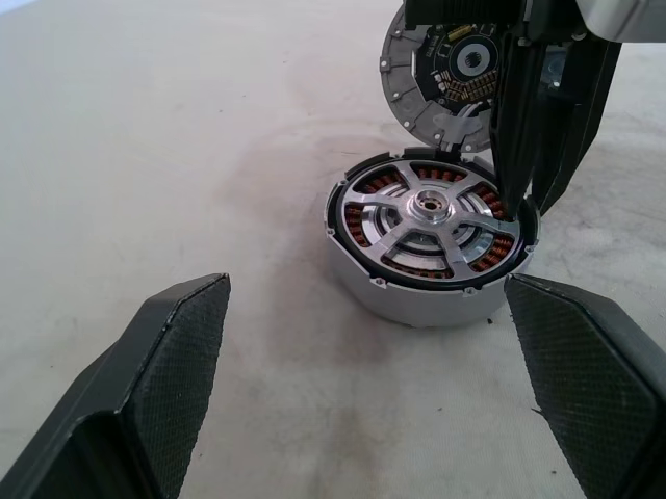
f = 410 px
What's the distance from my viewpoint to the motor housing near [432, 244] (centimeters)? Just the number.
16.3
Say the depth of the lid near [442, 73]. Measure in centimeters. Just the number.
17.2
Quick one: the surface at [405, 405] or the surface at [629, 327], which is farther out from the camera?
surface at [405, 405]
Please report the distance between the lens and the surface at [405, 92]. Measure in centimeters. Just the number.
17.8
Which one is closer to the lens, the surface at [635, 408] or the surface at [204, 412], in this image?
surface at [635, 408]
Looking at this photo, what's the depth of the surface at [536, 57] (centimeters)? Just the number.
13.7
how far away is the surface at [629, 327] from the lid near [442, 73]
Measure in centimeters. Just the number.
13.6
